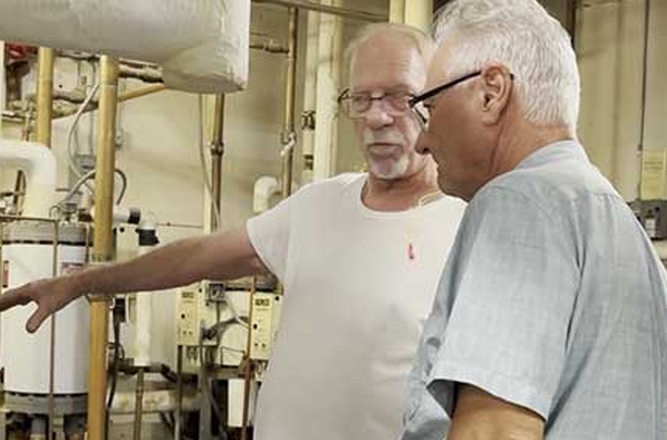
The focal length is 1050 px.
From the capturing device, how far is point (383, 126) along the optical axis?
1.66 meters

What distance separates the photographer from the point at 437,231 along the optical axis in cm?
166

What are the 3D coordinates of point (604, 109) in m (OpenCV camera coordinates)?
(1.33, -0.54, 5.13)

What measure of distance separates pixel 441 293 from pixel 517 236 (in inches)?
4.5

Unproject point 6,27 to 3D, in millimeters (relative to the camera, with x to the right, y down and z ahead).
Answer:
(-607, -358, 2043)

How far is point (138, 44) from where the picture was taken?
2.12 meters

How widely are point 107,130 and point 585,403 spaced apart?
3.47 metres

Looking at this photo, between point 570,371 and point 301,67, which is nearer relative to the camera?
point 570,371

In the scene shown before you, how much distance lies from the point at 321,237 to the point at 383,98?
0.24 metres

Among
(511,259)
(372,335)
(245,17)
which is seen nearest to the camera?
(511,259)

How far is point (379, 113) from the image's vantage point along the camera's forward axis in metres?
1.66

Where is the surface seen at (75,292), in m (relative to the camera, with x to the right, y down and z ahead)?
(-0.48, 0.14, 2.00)

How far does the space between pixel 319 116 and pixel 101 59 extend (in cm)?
106

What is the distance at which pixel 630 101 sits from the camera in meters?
5.01

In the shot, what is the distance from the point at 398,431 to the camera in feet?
5.24

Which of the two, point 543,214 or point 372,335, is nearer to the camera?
point 543,214

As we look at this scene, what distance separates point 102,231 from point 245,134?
2.27m

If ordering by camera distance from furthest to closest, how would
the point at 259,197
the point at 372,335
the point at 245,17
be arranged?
the point at 259,197, the point at 245,17, the point at 372,335

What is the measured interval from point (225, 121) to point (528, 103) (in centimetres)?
532

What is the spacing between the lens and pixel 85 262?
4481mm

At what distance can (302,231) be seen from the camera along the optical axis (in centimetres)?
174

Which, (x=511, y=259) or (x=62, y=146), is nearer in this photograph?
(x=511, y=259)

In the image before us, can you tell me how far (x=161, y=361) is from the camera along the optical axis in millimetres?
6164
